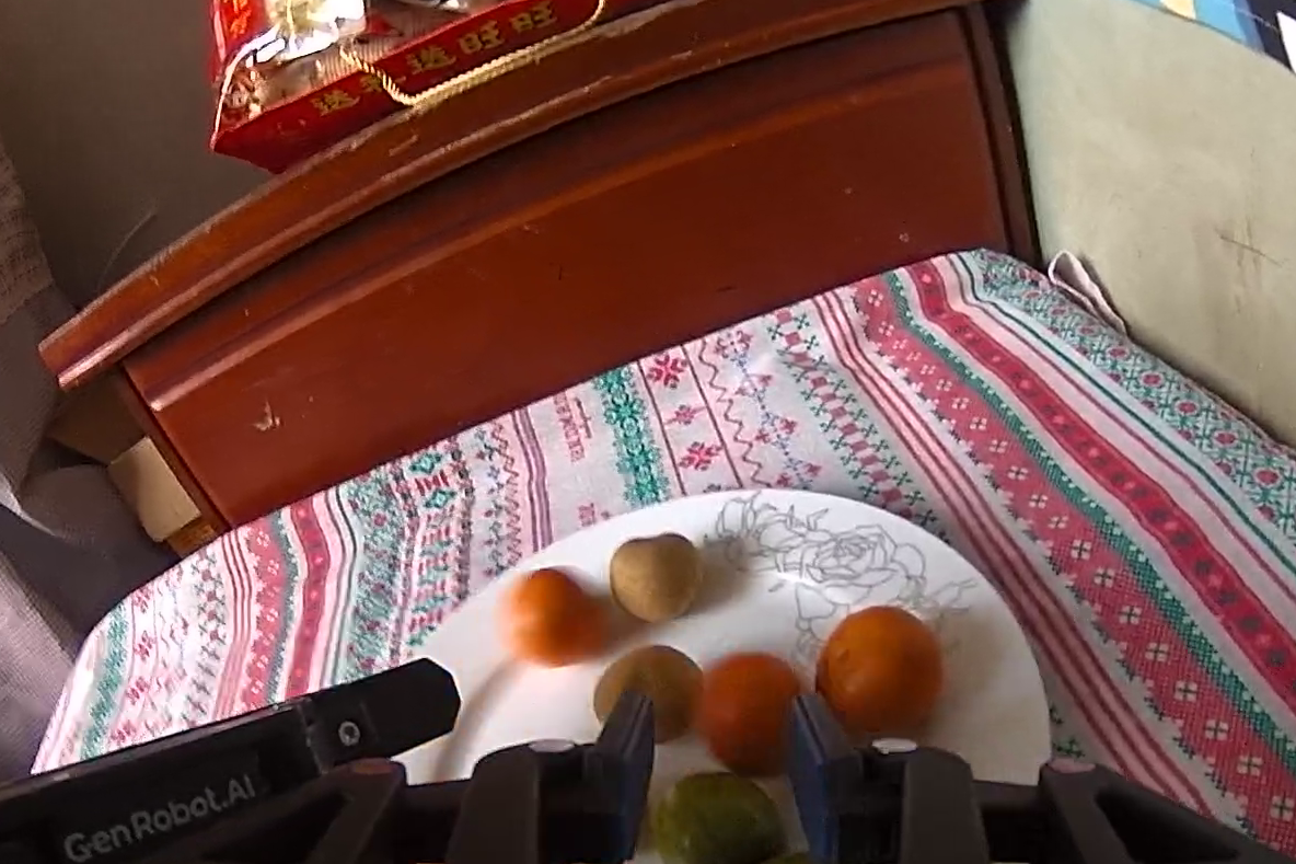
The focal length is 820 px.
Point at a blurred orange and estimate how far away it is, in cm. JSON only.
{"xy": [552, 618], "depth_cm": 24.0}
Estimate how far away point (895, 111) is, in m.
0.321
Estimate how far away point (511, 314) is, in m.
0.346
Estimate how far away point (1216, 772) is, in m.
0.160
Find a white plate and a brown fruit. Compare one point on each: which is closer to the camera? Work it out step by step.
White plate: at (955, 572), depth ~ 22.3 cm
Brown fruit: at (656, 579), depth ~ 24.8 cm
Comparison: 22.3 < 24.8
Closer to the camera: white plate
